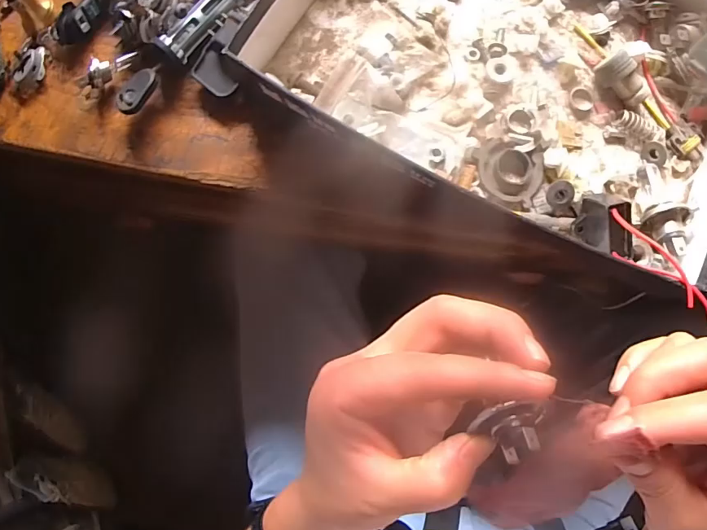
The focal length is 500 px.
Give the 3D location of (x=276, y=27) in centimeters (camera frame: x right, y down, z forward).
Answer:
(-5.8, -14.6, 29.4)

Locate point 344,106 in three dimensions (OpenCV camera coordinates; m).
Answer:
(-0.009, -0.095, 0.298)

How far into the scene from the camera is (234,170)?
0.310 m

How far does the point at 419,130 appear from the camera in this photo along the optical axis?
0.960ft

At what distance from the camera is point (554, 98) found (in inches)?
11.95

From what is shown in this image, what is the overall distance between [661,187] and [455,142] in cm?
14.0

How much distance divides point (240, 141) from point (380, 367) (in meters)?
0.189

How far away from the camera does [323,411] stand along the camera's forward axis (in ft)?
0.642

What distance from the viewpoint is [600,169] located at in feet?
0.976

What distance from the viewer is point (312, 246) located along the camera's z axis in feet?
1.815

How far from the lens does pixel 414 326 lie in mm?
205

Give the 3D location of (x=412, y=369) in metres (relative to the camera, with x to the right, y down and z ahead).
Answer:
(0.020, 0.037, 0.178)

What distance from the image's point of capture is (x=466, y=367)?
0.548 ft

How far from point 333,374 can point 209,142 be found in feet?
0.611

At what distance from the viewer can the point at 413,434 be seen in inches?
8.68
